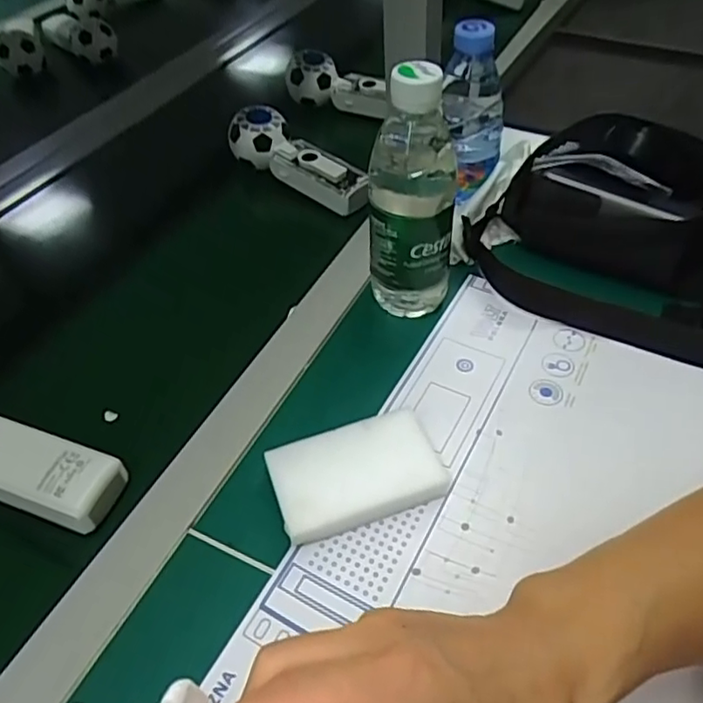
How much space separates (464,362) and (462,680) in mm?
272

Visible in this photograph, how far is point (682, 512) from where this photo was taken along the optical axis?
0.956 feet

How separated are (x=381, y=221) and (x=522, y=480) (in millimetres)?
198

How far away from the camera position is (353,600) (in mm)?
340

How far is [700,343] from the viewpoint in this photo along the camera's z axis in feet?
1.463

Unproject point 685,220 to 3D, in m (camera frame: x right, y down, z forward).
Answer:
(0.245, -0.096, 0.446)

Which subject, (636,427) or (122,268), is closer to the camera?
(636,427)

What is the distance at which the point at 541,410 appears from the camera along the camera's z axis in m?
0.423

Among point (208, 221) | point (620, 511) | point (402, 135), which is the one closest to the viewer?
point (620, 511)

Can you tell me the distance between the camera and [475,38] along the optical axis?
1.546 ft

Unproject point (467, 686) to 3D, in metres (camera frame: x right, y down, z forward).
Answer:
(0.039, 0.114, 0.206)

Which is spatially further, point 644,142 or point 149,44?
point 149,44

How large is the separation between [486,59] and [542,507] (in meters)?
0.350

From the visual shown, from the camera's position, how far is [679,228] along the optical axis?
45.0cm

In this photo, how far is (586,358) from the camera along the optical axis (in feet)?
1.476

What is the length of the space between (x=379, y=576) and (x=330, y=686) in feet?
0.484

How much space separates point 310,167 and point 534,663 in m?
0.491

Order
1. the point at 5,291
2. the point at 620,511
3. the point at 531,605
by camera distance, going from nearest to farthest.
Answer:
the point at 531,605
the point at 620,511
the point at 5,291

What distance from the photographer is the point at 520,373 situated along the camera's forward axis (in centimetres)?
44.3

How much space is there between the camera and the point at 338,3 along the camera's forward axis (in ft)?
3.598

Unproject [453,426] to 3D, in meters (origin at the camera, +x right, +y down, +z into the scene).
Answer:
(0.069, 0.051, 0.415)

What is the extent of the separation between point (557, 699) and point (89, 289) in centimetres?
131.6

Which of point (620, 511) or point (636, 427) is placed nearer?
point (620, 511)
